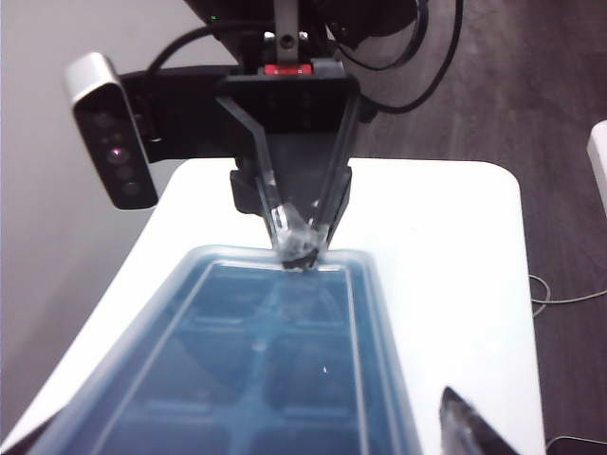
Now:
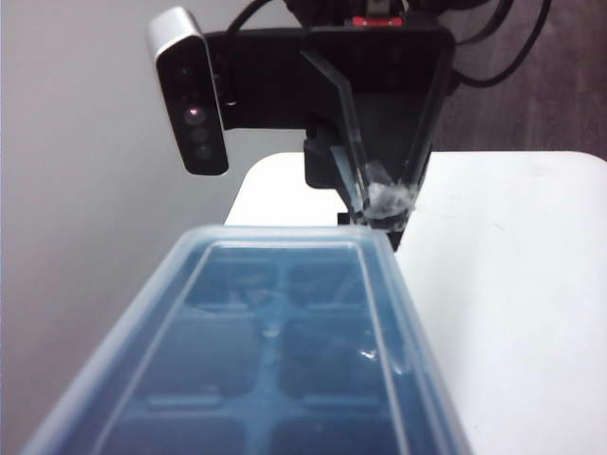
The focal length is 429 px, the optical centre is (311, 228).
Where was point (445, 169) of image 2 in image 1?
[375, 175]
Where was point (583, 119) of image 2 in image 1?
[501, 134]
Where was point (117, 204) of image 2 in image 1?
[32, 201]
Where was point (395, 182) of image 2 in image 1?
moved
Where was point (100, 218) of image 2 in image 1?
[12, 216]
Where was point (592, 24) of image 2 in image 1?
[511, 46]
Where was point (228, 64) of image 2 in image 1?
moved
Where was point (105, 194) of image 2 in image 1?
[19, 190]
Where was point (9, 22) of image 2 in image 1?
out of view
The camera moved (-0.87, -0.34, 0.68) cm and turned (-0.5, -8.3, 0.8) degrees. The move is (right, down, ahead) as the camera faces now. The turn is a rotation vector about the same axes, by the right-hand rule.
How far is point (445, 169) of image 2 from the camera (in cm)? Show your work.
Match in image 1: (375, 175)
Lens distortion: small
Without the rotation = (375, 175) rotated by (0.5, 8.3, -0.8) degrees = (440, 168)
Shift in x = 440 - 445 = -5 px, too small to triangulate
Depth by eye ≈ 53.8 cm
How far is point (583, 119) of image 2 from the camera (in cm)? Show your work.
Match in image 1: (501, 134)
Lens distortion: small
Without the rotation = (501, 134) rotated by (0.5, 8.3, -0.8) degrees = (580, 119)
Shift in x = 580 - 583 = -3 px, too small to triangulate
Depth by eye ≈ 161.8 cm
